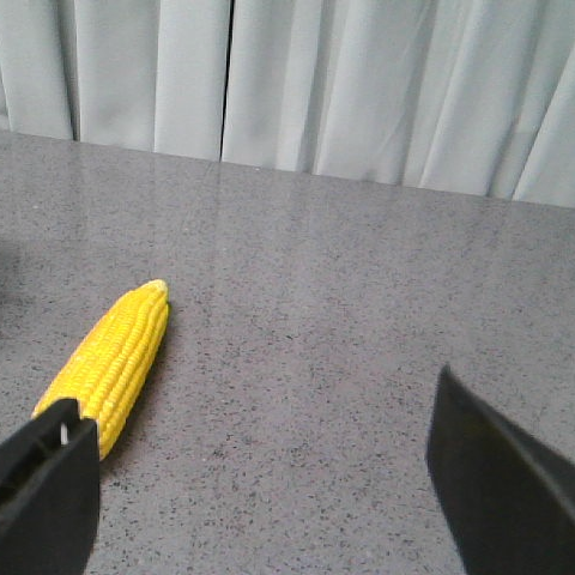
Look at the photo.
Measured left/right from the fingertips, the corn sits 94 mm to the left.
The gripper's remaining advance to be level with the corn is 215 mm.
